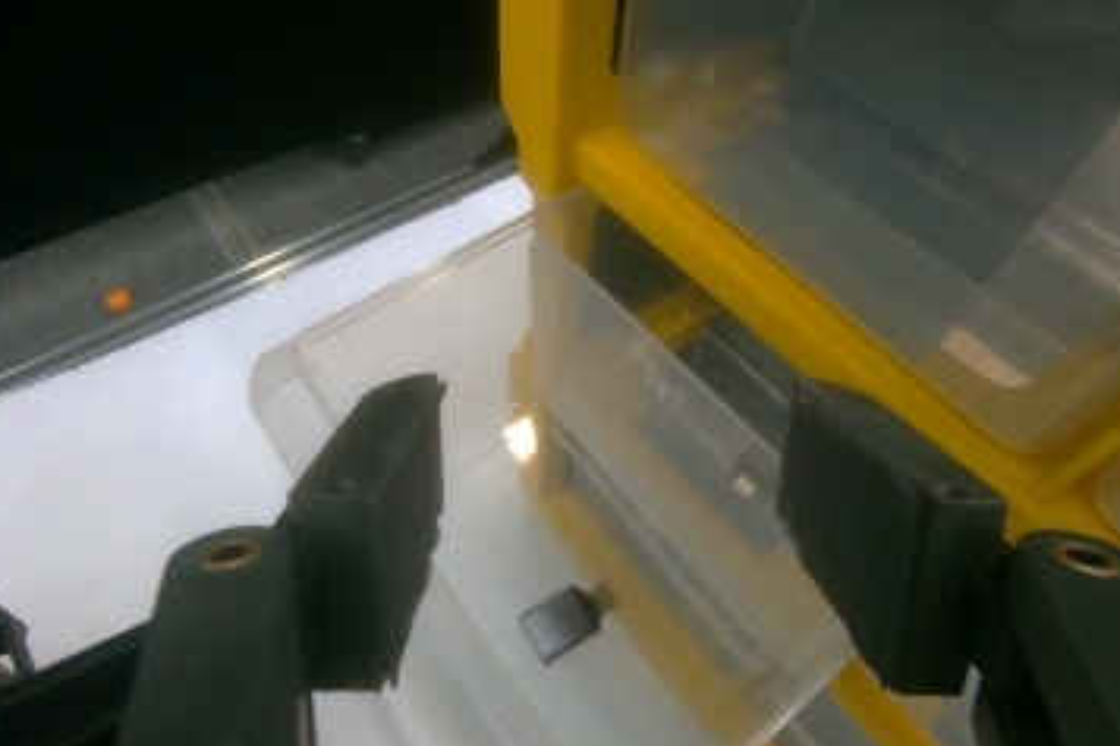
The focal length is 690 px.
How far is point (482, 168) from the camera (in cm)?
144.2
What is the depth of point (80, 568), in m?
0.318
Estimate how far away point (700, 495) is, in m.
0.164
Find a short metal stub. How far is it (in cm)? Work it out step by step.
Position in the image: (561, 618)
Edges: (532, 641), (609, 592)
Size in pixels = sqrt((609 - 532)^2 + (641 - 592)^2) = 91 px
Real size: about 2.5 cm
Distance from the camera = focal length * real size / size in pixels = 690 * 2.5 / 91 = 19.0 cm
